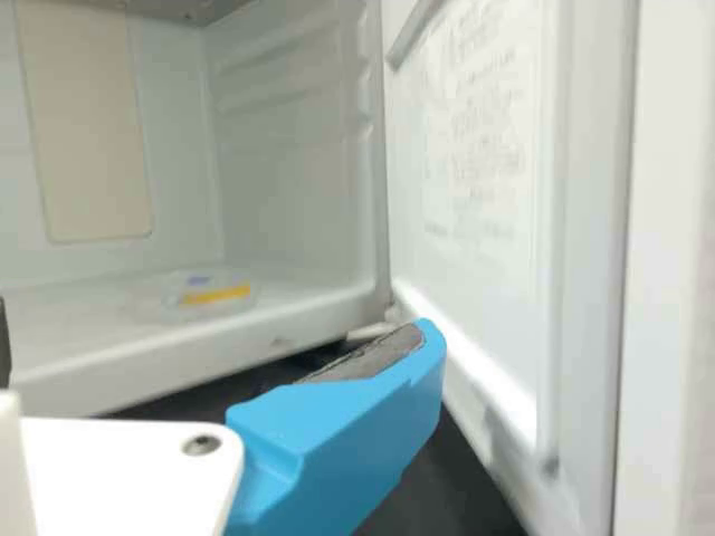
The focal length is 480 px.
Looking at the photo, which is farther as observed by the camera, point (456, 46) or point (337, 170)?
point (337, 170)

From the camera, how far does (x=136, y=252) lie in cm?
55.3

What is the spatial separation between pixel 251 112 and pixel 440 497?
42.9 cm

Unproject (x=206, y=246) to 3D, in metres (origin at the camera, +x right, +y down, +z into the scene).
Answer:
(-0.192, -0.027, 0.601)

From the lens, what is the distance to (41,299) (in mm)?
436

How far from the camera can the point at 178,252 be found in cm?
58.0

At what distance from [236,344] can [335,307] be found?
3.50 inches

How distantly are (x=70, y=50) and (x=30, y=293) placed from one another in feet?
0.81

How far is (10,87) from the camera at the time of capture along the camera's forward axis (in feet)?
1.55

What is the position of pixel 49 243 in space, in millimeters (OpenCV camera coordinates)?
(-318, -24, 502)

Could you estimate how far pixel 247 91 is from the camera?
53.2 centimetres

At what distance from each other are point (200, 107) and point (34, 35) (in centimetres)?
17.0

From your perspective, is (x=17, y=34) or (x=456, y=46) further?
(x=17, y=34)

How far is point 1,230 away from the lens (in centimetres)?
47.6

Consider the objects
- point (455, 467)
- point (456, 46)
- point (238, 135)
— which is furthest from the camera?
point (238, 135)

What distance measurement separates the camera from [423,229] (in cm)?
30.3

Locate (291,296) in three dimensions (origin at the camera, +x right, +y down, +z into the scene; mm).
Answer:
(-59, 24, 401)

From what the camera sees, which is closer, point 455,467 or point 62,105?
point 455,467

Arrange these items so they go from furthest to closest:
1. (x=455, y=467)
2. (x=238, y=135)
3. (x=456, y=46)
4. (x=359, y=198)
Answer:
1. (x=238, y=135)
2. (x=359, y=198)
3. (x=455, y=467)
4. (x=456, y=46)

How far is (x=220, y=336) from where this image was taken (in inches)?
13.07

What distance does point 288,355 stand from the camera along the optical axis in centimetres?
39.3

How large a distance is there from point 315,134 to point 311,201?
6.3 cm

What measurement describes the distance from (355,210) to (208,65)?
0.30 metres
